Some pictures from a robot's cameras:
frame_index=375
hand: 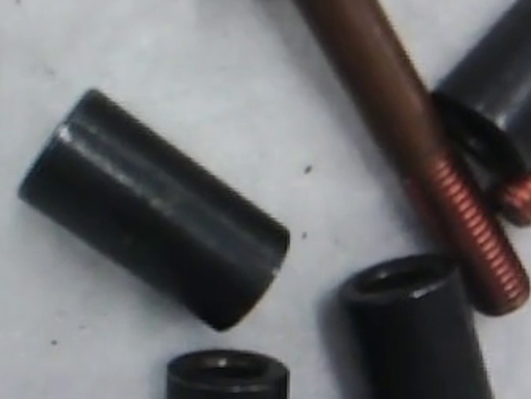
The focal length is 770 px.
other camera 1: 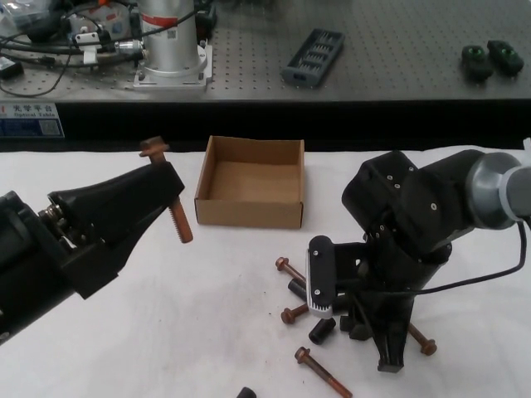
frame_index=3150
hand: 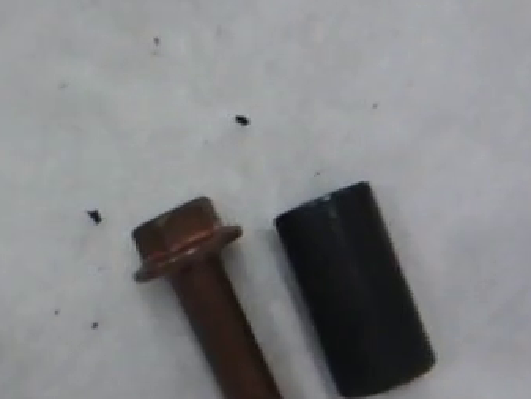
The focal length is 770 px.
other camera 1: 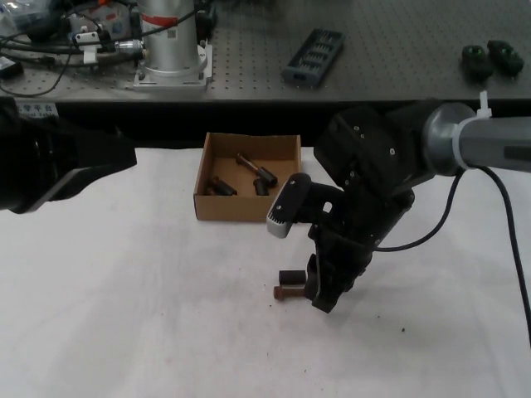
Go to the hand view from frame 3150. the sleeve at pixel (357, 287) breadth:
1.7 centimetres
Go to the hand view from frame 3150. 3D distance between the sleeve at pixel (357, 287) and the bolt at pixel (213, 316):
2.4 centimetres
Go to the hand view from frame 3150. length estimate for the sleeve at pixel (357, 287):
3.4 centimetres
